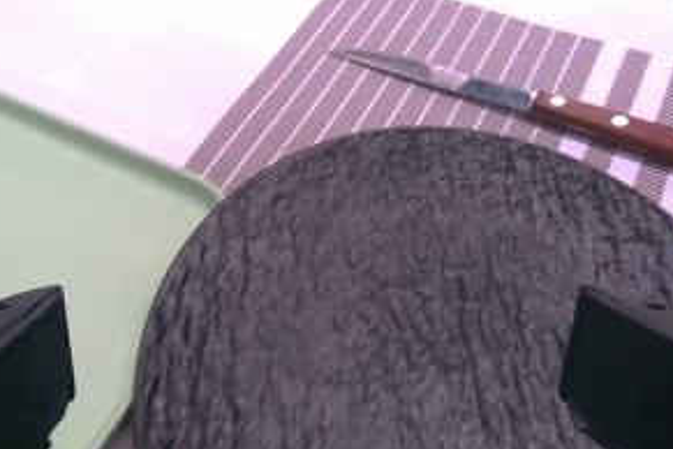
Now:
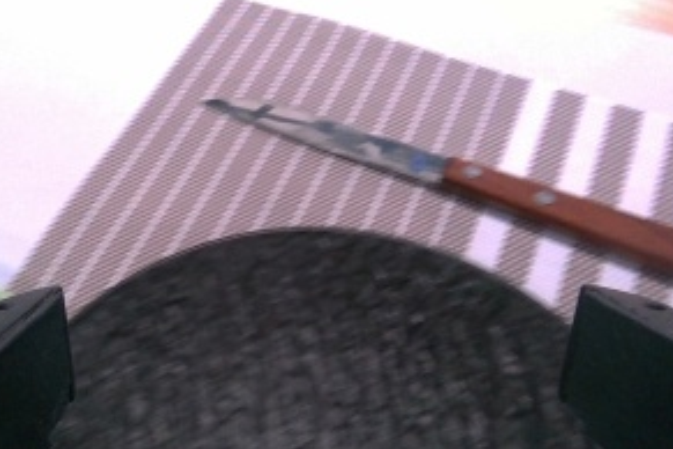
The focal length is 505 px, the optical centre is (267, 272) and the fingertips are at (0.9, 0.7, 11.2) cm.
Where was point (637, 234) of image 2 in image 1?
out of view
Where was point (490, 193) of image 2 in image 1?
[573, 117]
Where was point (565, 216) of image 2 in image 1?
[638, 134]
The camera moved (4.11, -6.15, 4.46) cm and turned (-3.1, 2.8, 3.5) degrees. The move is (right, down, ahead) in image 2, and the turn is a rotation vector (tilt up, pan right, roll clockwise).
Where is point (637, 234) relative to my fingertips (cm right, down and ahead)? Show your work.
Same point in image 1: out of view, so can't triangulate
Depth ≈ 17.0 cm
Right of the camera = (x - centre x) · depth / focal length = (637 - 267) · 17.0 / 505 = 12.5 cm
Down from the camera = (y - centre y) · depth / focal length = (234 - 272) · 17.0 / 505 = -1.3 cm
Offset = (right, down, depth) - fingertips = (12.5, -1.3, 17.0) - (0.9, 0.7, 11.2) = (11.6, -2.0, 5.8) cm
If I closed now, would that point be between the fingertips? no
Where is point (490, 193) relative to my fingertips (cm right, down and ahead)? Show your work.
Same point in image 1: (573, 117)
Lens distortion: small
Corrected for the turn = (573, 117) rotated by (3.1, -2.8, -3.5) degrees = (535, 74)
Shift in y = 74 - 193 = -119 px
Pixels from centre = 74 - 272 = -198 px
Depth = (focal length · move down - pixels from centre · move ahead) / shift = (505 · (-6.15) - (-198) · 4.46) / (-119) = (-3105.75 - (-883.08)) / (-119) = -2222.67 / (-119) = 18.7 cm
Right of the camera = (x - centre x) · depth / focal length = (490 - 267) · 18.7 / 505 = 8.3 cm
Down from the camera = (y - centre y) · depth / focal length = (193 - 272) · 18.7 / 505 = -2.9 cm
Offset = (right, down, depth) - fingertips = (8.3, -2.9, 18.7) - (0.9, 0.7, 11.2) = (7.4, -3.6, 7.5) cm
If I closed now, would that point be between the fingertips? no
